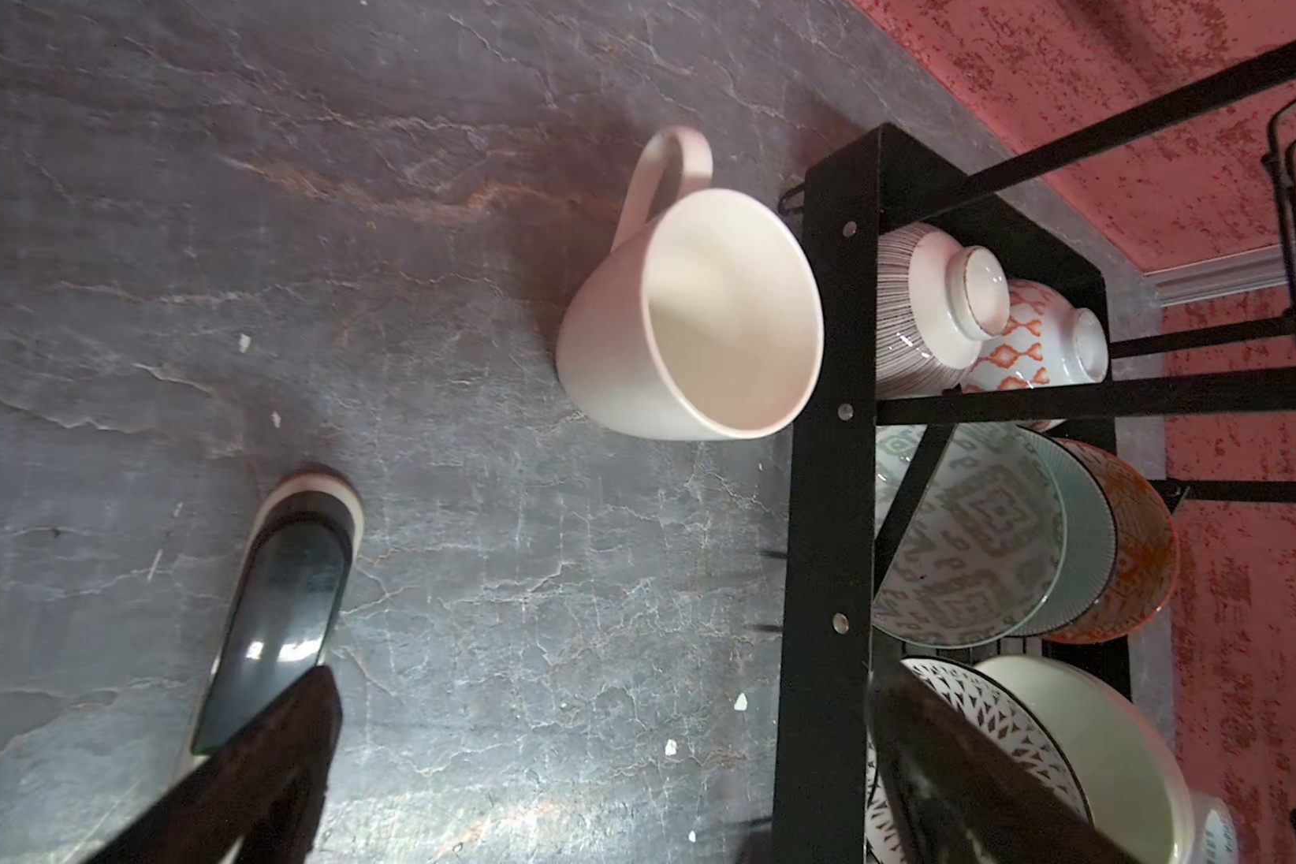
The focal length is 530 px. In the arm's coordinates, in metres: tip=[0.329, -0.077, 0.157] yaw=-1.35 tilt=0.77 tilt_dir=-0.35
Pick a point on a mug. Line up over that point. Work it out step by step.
Mug: at (722, 303)
Where the gripper would land: (431, 571)
Error right in the image ≈ 0.106 m
Error up in the image ≈ 0.105 m
Image right, in the arm's axes = (cos(yaw), sin(yaw)) = (cos(-1.35), sin(-1.35)) = (0.219, -0.976)
Image up, in the arm's axes = (-sin(yaw), cos(yaw)) = (0.976, 0.219)
Move = error right * image right + error up * image up = 0.106 * (0.219, -0.976) + 0.105 * (0.976, 0.219) = (0.126, -0.080) m
Target = tip + move = (0.329, -0.077) + (0.126, -0.080) = (0.455, -0.157) m
Distance to move = sqrt(0.126^2 + (-0.080)^2) = 0.149 m
Lined up before moving (within 0.02 m)? 0.149 >= 0.02, so no
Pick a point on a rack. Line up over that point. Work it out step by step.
Rack: at (869, 188)
Where the gripper would land: (431, 571)
Error right in the image ≈ 0.206 m
Error up in the image ≈ 0.178 m
Image right, in the arm's axes = (cos(yaw), sin(yaw)) = (cos(-1.35), sin(-1.35)) = (0.219, -0.976)
Image up, in the arm's axes = (-sin(yaw), cos(yaw)) = (0.976, 0.219)
Move = error right * image right + error up * image up = 0.206 * (0.219, -0.976) + 0.178 * (0.976, 0.219) = (0.219, -0.162) m
Target = tip + move = (0.329, -0.077) + (0.219, -0.162) = (0.548, -0.239) m
Distance to move = sqrt(0.219^2 + (-0.162)^2) = 0.272 m
Lined up before moving (within 0.02 m)? 0.272 >= 0.02, so no
